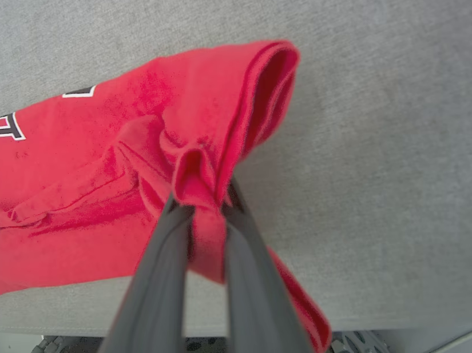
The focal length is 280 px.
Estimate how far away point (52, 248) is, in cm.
21.4
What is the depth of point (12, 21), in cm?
24.2
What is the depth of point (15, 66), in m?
0.235
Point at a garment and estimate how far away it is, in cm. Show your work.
Pixel: (50, 183)
Edge pixels: (89, 87), (116, 276)
Span in the image = √((116 − 89)² + (276 − 87)²) = 191 px
True span ≈ 13.4 cm
Distance = focal length × true span ÷ span in the image = 280 × 13.4 ÷ 191 = 19.6 cm
